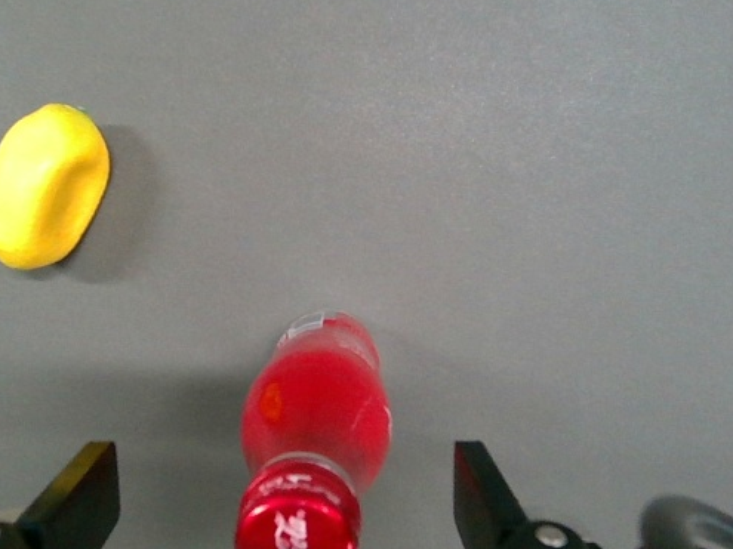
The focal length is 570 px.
L/R of the bottle @ (316, 412) w.r.t. gripper:
right
the bottle @ (316, 412) range from camera (millimeters):
154
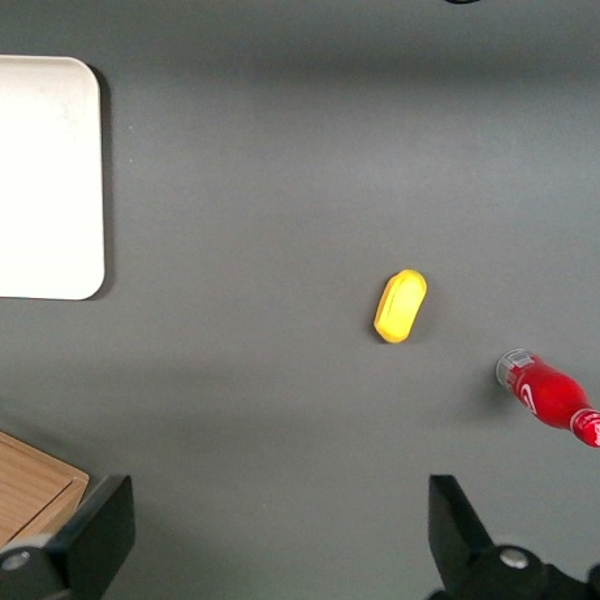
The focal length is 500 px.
L/R of the red bottle @ (553, 396) w.r.t. gripper:
right
the red bottle @ (553, 396) range from camera (millimeters):
464
